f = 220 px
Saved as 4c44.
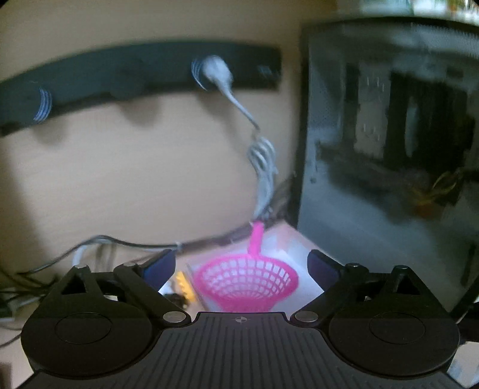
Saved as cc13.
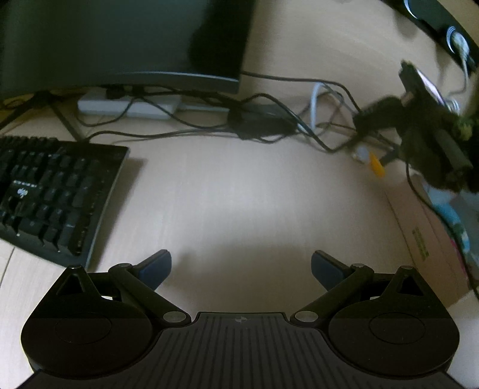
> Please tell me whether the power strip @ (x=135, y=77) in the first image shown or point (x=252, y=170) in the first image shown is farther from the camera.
point (x=252, y=170) in the first image shown
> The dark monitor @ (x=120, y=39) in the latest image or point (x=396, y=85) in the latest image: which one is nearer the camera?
dark monitor @ (x=120, y=39) in the latest image
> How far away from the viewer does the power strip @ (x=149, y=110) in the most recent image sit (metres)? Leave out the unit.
0.302
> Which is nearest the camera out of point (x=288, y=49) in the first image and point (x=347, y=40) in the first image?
point (x=347, y=40) in the first image
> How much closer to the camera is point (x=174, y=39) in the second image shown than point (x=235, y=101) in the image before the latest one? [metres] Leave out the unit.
0.096
